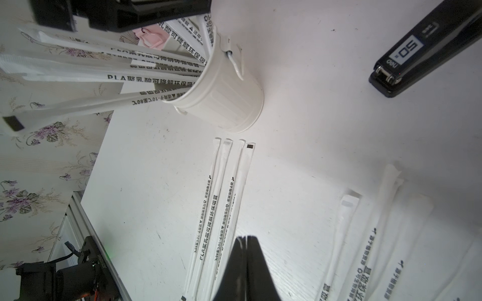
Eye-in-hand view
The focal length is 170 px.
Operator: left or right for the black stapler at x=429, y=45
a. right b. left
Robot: a.
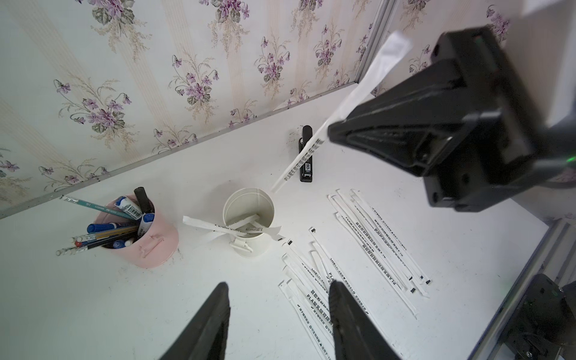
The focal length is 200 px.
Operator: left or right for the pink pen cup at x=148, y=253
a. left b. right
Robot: a.
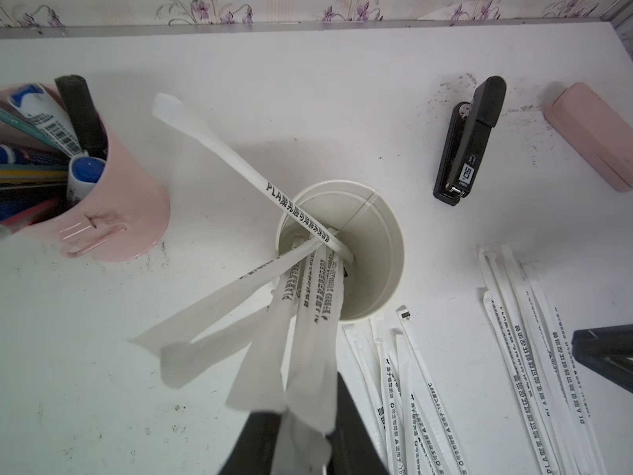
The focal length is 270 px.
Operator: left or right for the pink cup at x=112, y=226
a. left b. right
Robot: a.
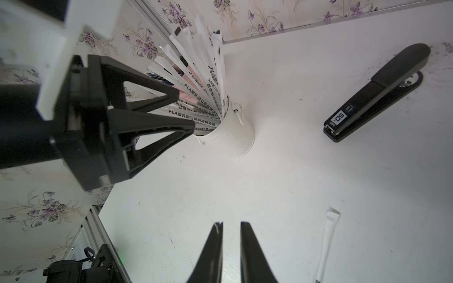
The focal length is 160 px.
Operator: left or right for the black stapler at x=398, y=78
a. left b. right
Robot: b.
